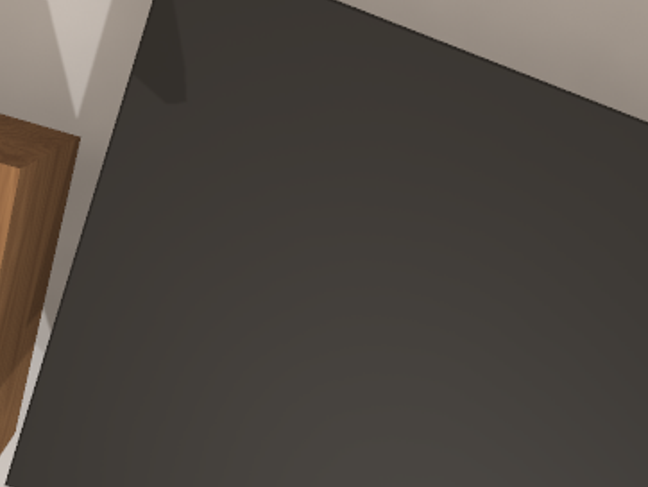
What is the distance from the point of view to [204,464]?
0.592 feet

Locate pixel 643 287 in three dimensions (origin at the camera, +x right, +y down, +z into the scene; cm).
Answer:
(7.9, 1.1, 17.4)

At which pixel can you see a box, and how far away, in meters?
[396, 307], 0.171 meters

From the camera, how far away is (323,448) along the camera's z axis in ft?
0.595

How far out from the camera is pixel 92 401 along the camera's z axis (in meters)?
0.173

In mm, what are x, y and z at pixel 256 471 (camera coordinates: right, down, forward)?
(-18, 61, 182)

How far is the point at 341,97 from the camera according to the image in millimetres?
154

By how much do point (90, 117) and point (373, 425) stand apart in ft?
0.411

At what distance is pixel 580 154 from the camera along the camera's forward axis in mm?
162

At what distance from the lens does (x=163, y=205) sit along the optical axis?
0.159 meters

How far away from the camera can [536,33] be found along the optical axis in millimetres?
209

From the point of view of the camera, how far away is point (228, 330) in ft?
0.556
